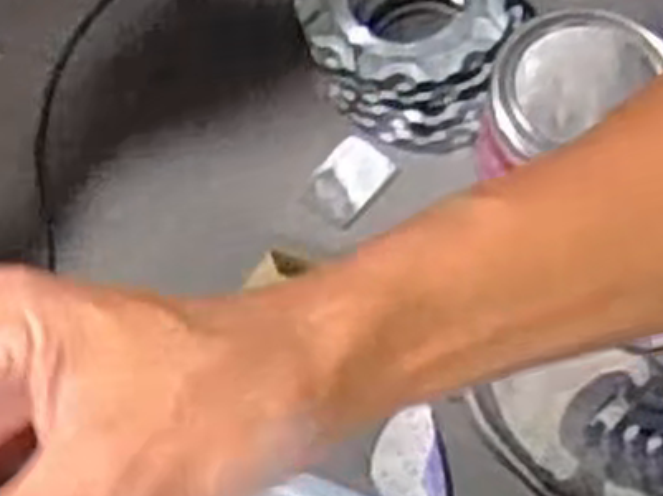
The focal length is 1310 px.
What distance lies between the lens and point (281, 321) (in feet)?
1.077

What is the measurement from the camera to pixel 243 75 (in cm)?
89.8

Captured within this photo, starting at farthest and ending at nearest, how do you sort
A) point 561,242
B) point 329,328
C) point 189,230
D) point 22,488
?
point 189,230
point 561,242
point 329,328
point 22,488

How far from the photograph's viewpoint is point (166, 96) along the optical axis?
2.884 feet

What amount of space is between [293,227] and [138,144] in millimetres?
112

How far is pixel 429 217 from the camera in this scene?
1.199 feet

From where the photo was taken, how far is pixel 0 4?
2.825ft

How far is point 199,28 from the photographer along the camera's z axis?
89.1 centimetres

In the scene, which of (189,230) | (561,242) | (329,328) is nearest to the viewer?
(329,328)

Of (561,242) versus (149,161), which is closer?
(561,242)

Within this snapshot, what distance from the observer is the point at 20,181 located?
870mm

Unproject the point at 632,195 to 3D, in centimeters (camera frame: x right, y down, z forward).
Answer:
(8.5, -1.5, 37.7)

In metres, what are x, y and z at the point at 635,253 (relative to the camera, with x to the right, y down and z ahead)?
(0.086, 0.002, 0.378)

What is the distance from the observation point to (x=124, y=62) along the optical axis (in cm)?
86.9

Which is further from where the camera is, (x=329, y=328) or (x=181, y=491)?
(x=329, y=328)

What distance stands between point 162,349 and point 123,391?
0.014m

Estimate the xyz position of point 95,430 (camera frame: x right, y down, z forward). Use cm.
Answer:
(-5.4, 4.2, 29.8)

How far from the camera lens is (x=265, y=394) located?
1.037ft

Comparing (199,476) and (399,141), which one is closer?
(199,476)

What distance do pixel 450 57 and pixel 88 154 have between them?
243mm

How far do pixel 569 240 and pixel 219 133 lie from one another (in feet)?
1.615

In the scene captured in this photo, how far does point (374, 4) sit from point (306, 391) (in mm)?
571

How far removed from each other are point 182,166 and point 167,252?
56 mm
